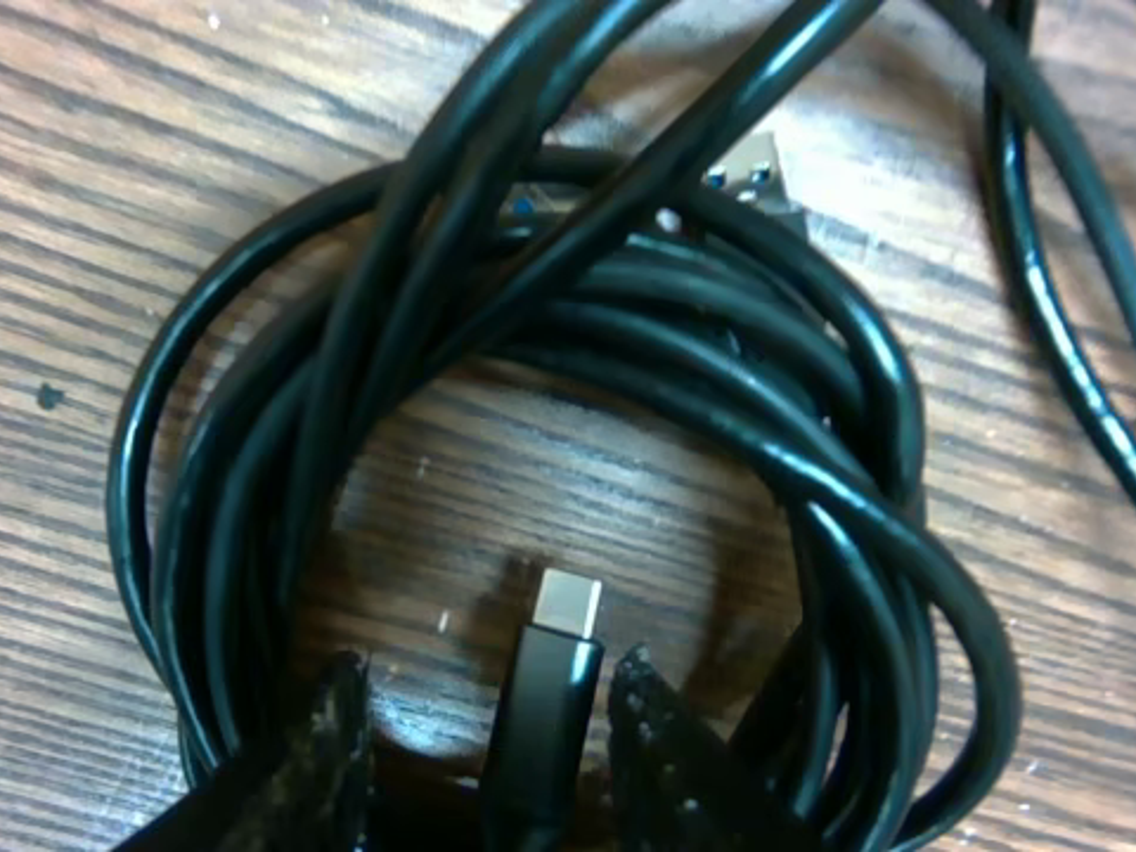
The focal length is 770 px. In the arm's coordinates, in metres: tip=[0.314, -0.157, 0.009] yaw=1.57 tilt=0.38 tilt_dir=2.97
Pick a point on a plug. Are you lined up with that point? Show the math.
Plug: at (528, 784)
Going straight down, the gripper lands at: (491, 683)
Error right in the picture ≈ 0.005 m
Error up in the picture ≈ -0.012 m
Picture right, in the arm's axes = (cos(yaw), sin(yaw)) = (cos(1.57), sin(1.57)) = (0.001, 1.000)
Picture up, in the arm's axes = (-sin(yaw), cos(yaw)) = (-1.000, 0.001)
Move = error right · picture right + error up · picture up = 0.005 · (0.001, 1.000) + (-0.012) · (-1.000, 0.001) = (0.012, 0.005) m
Target = tip + move = (0.314, -0.157) + (0.012, 0.005) = (0.326, -0.152) m
Length of the move = √(0.012² + 0.005²) = 0.013 m
Lined up (within 0.02 m)? 0.013 < 0.02, so yes
